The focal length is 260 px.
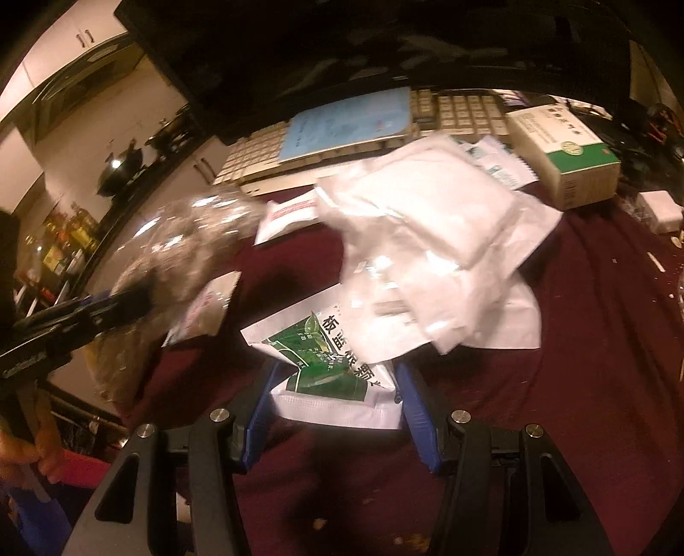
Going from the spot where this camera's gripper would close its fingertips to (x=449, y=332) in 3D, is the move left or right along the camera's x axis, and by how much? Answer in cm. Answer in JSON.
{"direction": "right", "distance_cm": 4.8}

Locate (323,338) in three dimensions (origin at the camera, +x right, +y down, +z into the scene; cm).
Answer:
(-0.7, 2.1, 12.6)

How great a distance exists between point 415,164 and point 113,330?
215 mm

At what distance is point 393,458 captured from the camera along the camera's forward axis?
0.112m

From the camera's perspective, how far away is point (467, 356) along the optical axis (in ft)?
0.419

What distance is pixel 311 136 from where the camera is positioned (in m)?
0.296

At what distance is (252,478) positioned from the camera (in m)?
0.128

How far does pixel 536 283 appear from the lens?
0.429ft

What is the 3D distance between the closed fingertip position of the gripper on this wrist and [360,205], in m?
0.085

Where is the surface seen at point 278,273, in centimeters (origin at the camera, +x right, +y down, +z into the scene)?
(-5.2, -1.9, 22.4)

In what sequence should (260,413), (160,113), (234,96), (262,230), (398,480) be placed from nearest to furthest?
(260,413) < (398,480) < (262,230) < (234,96) < (160,113)

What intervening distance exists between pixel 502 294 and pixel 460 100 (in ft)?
0.899

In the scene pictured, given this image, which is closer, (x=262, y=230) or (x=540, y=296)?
(x=540, y=296)

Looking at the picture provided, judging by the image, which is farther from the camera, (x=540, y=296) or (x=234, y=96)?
(x=234, y=96)

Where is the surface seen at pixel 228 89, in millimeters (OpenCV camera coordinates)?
(-186, -349, 314)

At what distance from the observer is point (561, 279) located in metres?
0.123

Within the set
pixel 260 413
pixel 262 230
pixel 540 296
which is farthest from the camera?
pixel 262 230

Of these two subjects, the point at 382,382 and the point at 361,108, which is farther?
the point at 361,108

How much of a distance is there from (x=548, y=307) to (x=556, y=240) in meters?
0.059

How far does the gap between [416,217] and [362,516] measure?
6.15 inches

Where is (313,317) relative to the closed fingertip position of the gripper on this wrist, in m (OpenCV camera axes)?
(-0.014, -0.025, 0.007)

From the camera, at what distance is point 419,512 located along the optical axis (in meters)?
0.090

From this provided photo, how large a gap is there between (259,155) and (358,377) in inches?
14.64

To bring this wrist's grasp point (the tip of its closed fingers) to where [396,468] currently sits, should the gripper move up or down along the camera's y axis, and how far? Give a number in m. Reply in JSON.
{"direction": "down", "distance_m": 0.050}

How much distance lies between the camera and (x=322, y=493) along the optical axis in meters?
0.112

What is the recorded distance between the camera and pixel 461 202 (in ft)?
0.406

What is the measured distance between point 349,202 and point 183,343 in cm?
20.6
